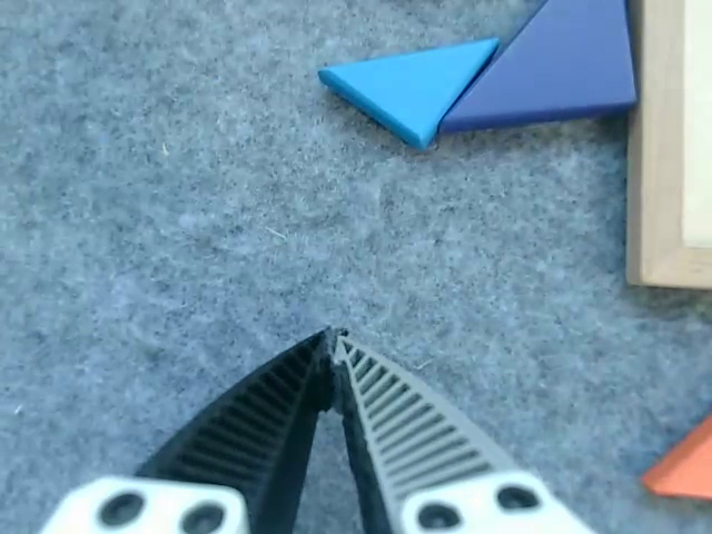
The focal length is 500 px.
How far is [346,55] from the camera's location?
0.137 m

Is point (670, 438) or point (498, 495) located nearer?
point (498, 495)

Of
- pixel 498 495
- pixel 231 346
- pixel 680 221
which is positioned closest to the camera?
pixel 498 495

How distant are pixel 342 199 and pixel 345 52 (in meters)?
0.040

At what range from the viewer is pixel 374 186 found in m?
0.134

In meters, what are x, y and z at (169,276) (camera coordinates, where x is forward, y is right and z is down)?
(0.140, -0.052, 0.003)

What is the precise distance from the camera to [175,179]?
5.54 inches

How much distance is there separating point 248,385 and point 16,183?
0.328 feet

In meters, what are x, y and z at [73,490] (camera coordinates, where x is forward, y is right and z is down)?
(0.139, -0.078, 0.061)

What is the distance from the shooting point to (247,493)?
0.259 feet

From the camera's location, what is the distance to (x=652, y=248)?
0.380 feet

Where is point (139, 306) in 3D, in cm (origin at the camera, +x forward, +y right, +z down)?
(14.0, -6.0, 1.1)

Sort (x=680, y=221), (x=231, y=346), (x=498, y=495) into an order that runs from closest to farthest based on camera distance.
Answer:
(x=498, y=495)
(x=680, y=221)
(x=231, y=346)

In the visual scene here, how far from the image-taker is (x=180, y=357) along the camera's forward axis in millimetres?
138

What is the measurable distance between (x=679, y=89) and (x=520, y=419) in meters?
0.086

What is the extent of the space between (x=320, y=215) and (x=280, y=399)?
5.2cm

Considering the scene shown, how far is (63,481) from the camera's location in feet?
0.458

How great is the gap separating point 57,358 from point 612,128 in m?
0.162

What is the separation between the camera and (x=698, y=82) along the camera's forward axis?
0.115m

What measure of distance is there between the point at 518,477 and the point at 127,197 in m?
0.122

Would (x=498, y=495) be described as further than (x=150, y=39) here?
No

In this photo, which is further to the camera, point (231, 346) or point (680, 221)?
point (231, 346)

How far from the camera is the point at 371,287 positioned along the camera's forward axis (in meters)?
0.132
